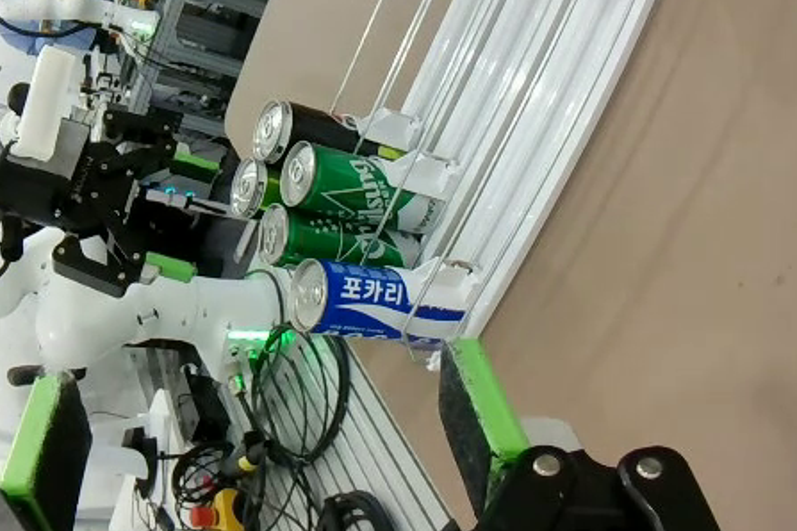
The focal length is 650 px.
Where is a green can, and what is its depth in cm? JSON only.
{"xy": [345, 186], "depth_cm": 49.1}
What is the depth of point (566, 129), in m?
0.44
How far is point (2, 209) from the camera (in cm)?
44.6
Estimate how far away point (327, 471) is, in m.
0.87
